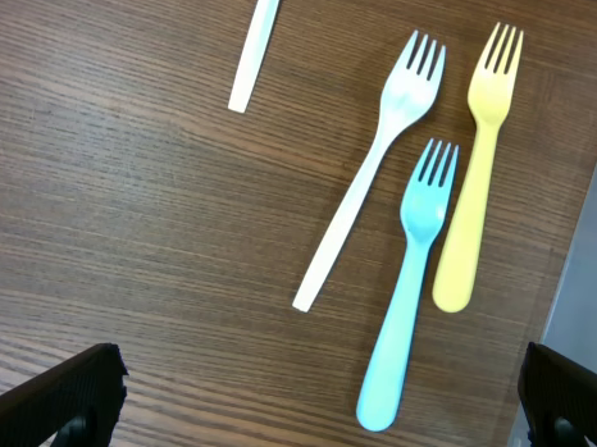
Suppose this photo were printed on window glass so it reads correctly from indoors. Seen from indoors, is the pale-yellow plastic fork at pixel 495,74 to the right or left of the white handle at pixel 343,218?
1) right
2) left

1)

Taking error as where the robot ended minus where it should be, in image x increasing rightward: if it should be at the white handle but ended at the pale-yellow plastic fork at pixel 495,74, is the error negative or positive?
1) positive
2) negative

1)

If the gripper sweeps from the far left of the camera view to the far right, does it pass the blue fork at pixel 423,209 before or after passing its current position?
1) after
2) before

1)

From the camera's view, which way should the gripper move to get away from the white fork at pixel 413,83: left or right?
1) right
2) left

2)

